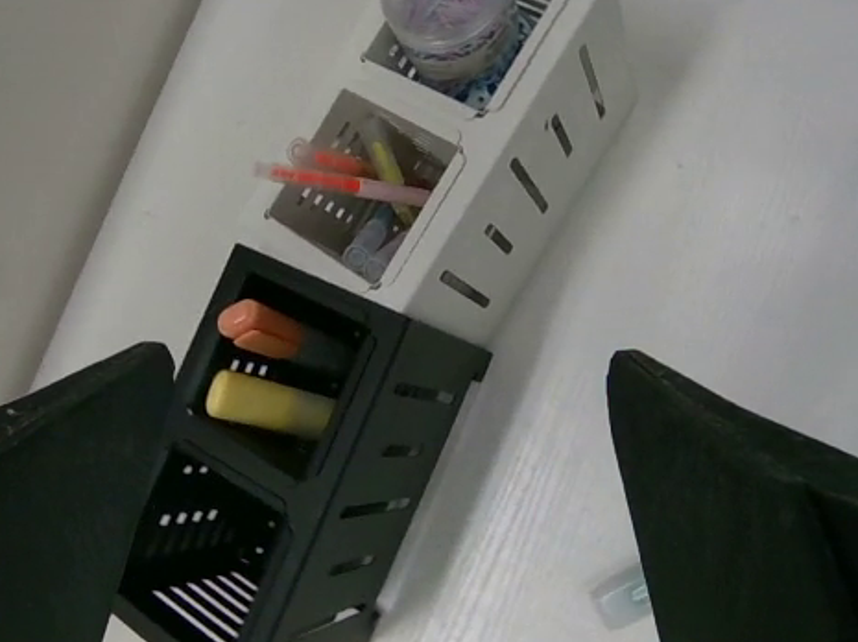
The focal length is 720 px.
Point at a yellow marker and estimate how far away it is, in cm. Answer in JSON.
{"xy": [248, 399], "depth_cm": 35.0}
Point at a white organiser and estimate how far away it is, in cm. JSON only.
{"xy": [515, 159], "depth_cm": 33.5}
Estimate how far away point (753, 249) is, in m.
0.389
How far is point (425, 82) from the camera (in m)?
0.359
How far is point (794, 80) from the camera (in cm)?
40.0
